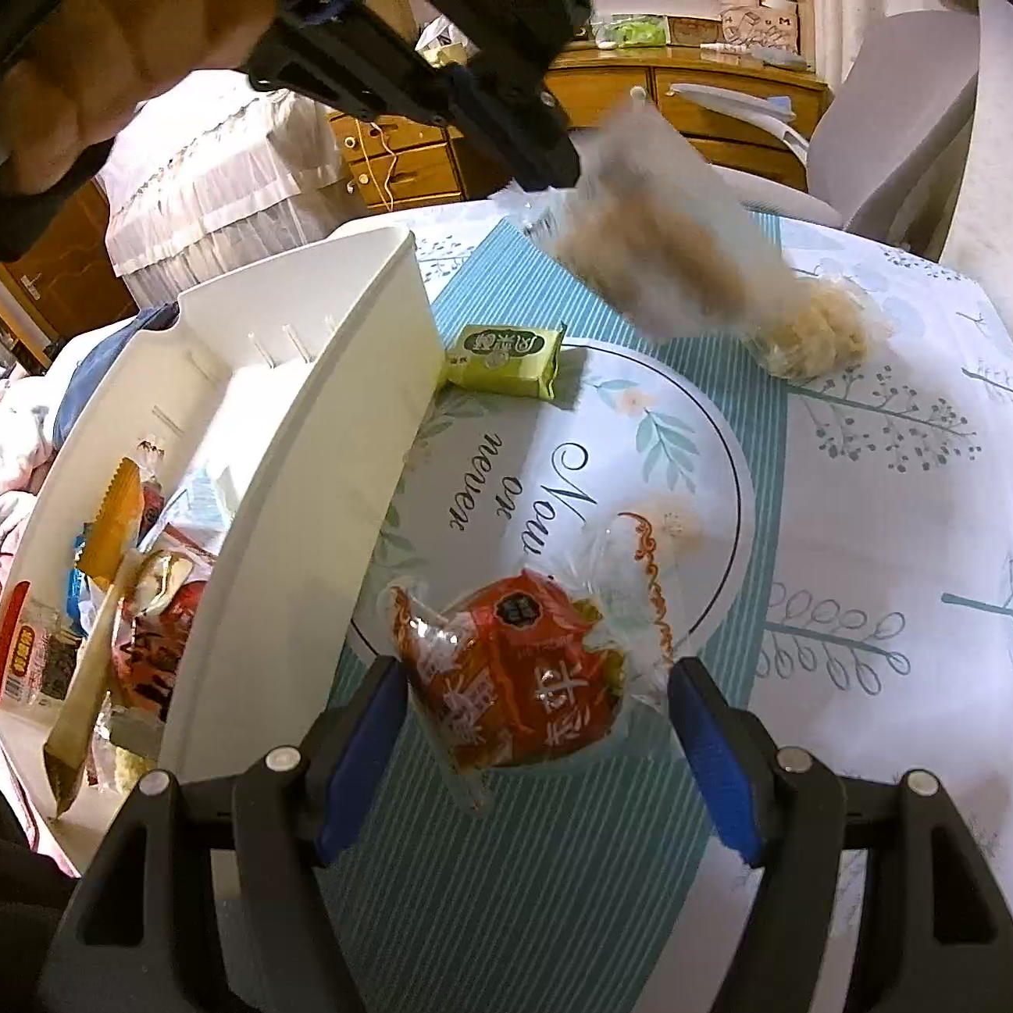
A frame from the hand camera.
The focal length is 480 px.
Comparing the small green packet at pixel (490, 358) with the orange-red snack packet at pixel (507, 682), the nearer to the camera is the orange-red snack packet.
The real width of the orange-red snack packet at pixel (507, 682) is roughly 5.2 cm.
